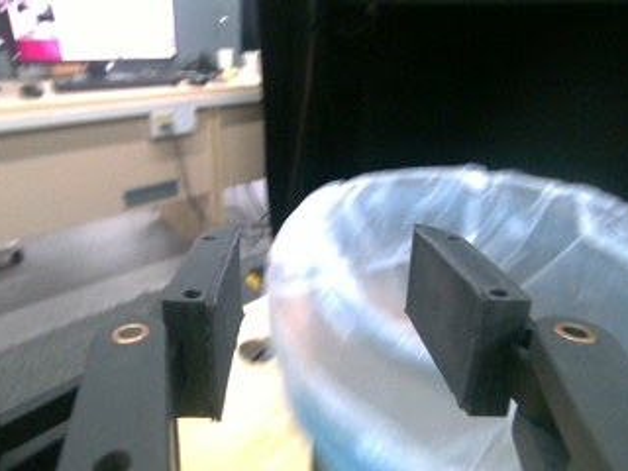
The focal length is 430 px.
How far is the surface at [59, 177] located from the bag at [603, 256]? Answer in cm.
~144.0 centimeters
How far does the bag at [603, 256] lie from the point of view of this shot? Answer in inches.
About 11.7 inches from the camera.
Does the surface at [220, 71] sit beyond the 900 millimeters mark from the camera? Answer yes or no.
Yes.
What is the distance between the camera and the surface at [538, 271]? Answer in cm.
I'd estimate 33.2 centimeters.
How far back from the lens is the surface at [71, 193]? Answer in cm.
I'd say 135.0 centimeters.
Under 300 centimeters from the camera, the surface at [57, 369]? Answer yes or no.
Yes.
